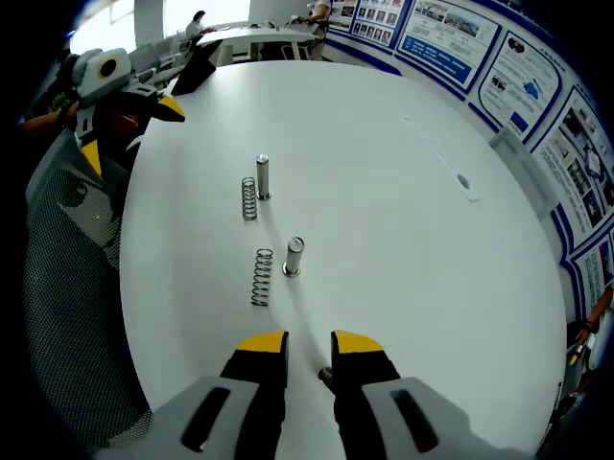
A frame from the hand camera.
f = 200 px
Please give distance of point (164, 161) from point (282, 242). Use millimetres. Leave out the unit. 226
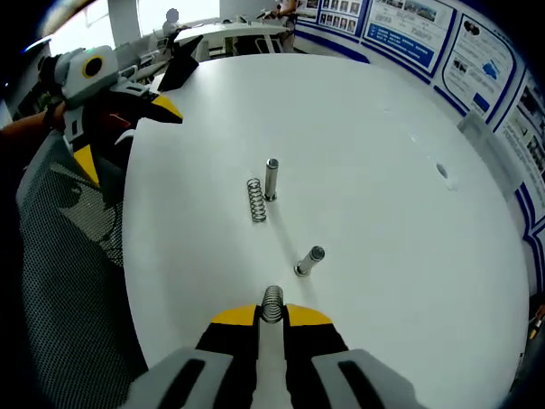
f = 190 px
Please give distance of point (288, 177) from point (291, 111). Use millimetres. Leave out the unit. 164
